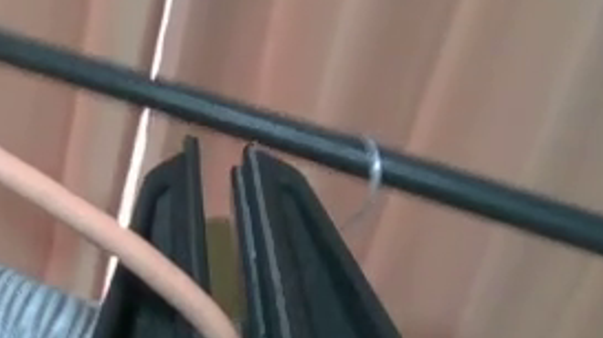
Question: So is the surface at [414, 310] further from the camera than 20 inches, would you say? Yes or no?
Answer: yes

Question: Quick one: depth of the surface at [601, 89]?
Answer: around 23.4 inches

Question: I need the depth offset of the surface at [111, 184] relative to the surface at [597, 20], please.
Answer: around 4.4 inches

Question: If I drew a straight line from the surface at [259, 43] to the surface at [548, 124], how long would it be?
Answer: around 9.4 inches

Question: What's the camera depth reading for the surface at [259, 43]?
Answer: around 24.5 inches

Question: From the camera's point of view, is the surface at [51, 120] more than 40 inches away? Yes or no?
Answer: no

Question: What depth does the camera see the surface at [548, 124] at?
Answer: around 24.1 inches

